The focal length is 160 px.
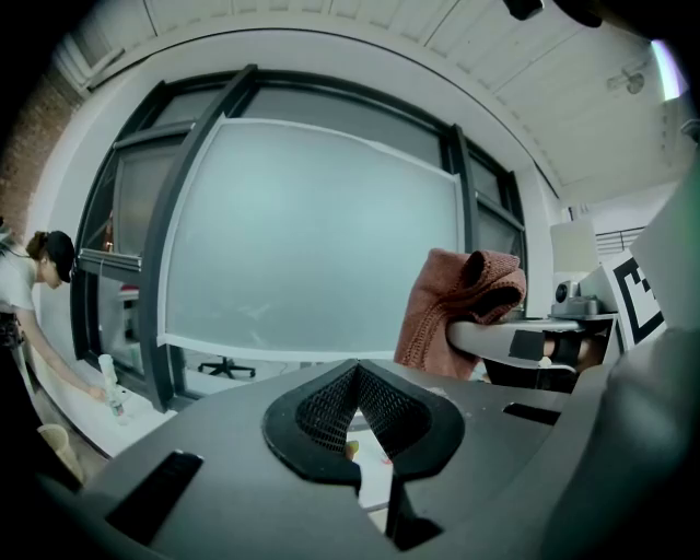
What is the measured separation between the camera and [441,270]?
0.435ft

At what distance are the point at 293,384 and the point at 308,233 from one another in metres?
0.733

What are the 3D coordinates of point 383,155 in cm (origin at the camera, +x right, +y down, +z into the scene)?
(18.7, -74.5, 85.2)

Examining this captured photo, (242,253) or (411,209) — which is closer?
(242,253)

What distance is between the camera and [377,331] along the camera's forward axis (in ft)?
2.640

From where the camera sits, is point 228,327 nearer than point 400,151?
Yes

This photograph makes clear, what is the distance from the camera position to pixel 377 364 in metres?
0.097

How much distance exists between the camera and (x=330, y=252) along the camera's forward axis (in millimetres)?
759

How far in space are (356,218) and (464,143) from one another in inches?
46.65

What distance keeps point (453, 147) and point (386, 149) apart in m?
0.674

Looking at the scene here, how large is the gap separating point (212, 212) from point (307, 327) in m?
0.717

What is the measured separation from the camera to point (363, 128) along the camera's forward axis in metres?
0.877

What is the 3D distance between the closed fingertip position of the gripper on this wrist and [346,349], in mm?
714

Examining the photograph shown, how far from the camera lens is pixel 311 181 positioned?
2.439ft

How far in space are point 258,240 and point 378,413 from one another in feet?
2.568

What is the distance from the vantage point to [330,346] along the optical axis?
74.5 cm

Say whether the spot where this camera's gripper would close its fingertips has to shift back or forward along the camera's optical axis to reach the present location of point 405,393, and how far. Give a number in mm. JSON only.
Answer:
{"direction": "back", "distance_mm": 45}

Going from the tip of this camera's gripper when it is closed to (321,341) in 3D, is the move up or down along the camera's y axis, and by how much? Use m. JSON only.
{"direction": "down", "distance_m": 0.239}

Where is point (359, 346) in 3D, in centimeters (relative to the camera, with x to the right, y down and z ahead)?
(3.5, 33.1, 77.9)

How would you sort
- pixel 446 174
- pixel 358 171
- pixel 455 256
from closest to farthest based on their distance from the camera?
pixel 455 256 → pixel 358 171 → pixel 446 174

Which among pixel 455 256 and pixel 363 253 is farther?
pixel 363 253

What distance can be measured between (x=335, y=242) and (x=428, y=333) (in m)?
0.687

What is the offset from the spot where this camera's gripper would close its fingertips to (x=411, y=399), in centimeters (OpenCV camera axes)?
(1.9, 0.0, -4.8)

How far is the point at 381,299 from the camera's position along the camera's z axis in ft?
2.671

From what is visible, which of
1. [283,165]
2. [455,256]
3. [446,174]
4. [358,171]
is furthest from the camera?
[446,174]

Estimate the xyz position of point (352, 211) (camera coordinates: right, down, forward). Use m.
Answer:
(0.002, -0.339, 0.792)

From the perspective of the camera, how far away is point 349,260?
78.0 centimetres
